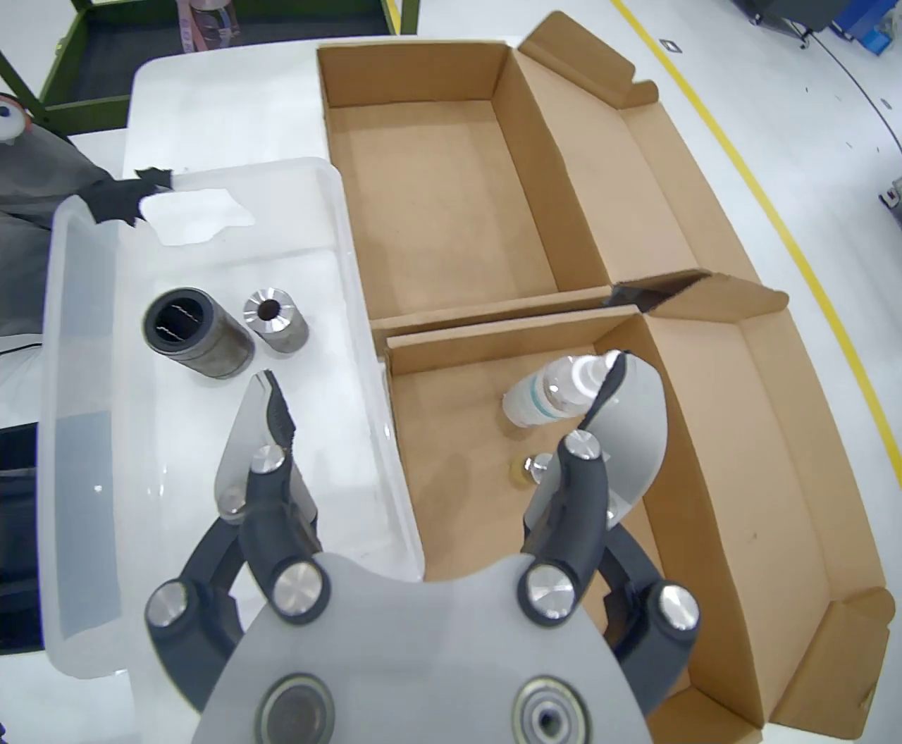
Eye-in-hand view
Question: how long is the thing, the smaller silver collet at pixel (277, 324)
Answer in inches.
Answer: 2.2in.

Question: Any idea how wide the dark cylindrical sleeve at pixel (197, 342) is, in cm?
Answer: 5.1cm.

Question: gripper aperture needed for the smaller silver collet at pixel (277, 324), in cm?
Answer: 3.6cm.

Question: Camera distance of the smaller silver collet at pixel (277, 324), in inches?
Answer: 10.0in.

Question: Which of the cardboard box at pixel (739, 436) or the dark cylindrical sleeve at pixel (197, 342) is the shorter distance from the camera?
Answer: The dark cylindrical sleeve.

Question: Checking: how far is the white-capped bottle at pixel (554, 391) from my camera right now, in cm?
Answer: 21.5cm.

